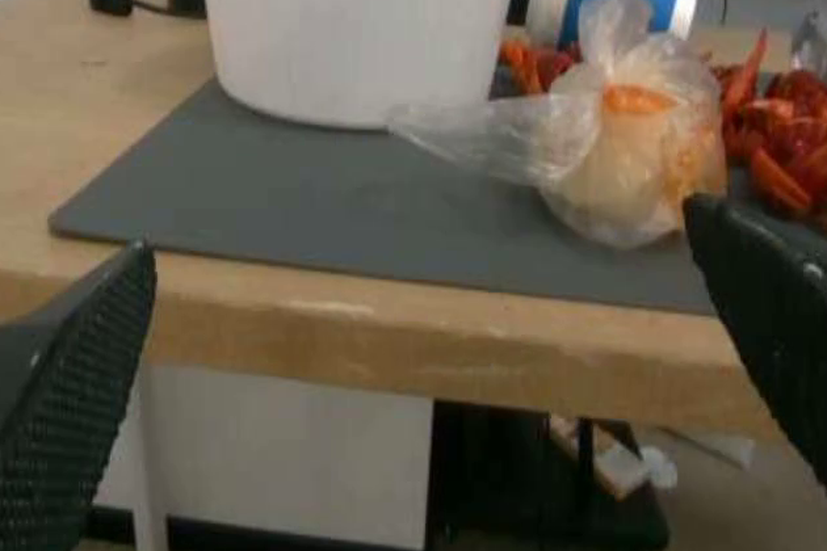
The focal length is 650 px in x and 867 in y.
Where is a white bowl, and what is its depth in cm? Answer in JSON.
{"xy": [351, 11], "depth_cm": 34.6}
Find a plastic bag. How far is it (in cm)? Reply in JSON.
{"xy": [622, 139], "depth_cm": 25.7}
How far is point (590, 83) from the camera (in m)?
0.272
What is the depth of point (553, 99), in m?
0.265
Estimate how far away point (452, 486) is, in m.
1.215
